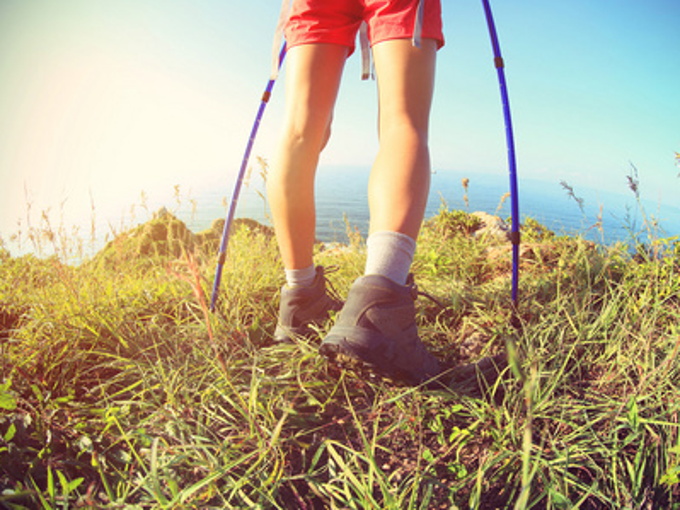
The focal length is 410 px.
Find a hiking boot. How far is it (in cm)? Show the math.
Position in the image: (380, 331)
Endpoints: (350, 290), (423, 381)
Apparent size = sqrt((423 - 350)^2 + (381 - 290)^2) = 117 px
Physical size ≈ 17.4 cm
Depth = focal length * physical size / apparent size = 410 * 17.4 / 117 = 61.0 cm
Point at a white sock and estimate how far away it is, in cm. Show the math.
Position in the image: (391, 255)
Endpoints: (375, 232), (404, 283)
Apparent size = sqrt((404 - 375)^2 + (283 - 232)^2) = 59 px
Physical size ≈ 9.0 cm
Depth = focal length * physical size / apparent size = 410 * 9.0 / 59 = 62.5 cm
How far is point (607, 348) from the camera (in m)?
0.733
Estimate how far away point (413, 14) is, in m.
0.670
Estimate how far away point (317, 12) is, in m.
0.744
